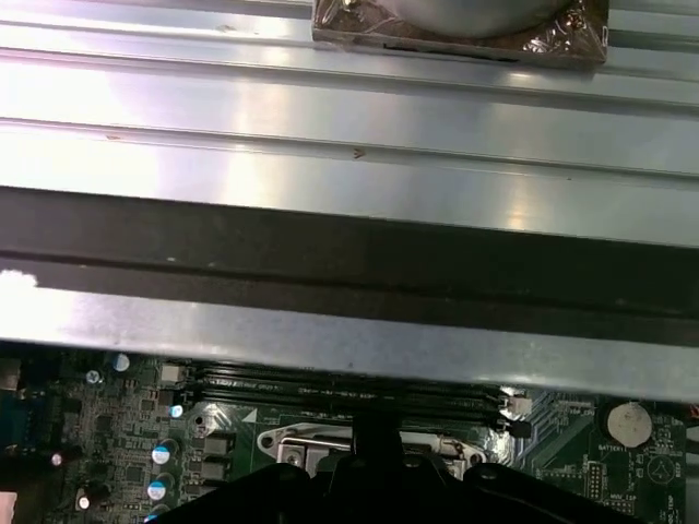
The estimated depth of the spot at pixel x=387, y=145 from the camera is 232mm.
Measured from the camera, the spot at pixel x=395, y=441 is 130mm away.
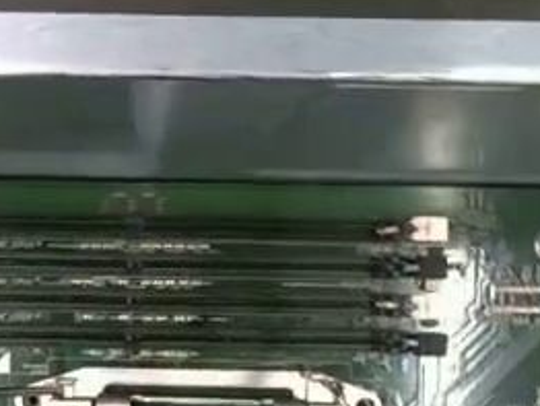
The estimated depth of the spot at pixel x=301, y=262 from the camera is 234mm.
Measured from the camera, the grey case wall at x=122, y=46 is 85mm away.
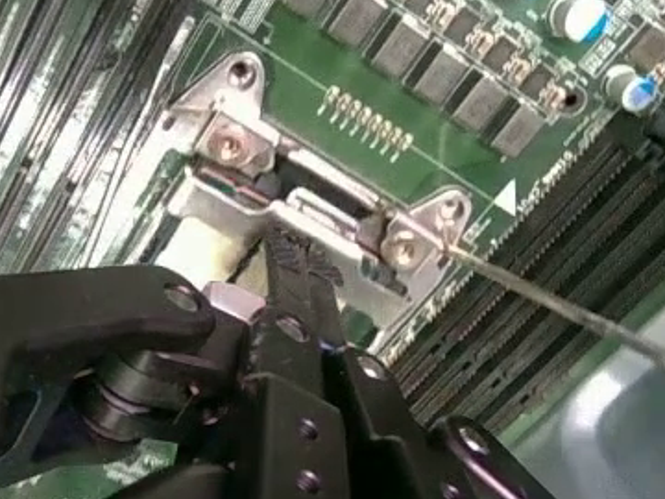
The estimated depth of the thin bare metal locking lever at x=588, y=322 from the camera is 189mm.
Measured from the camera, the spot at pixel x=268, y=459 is 80mm away.
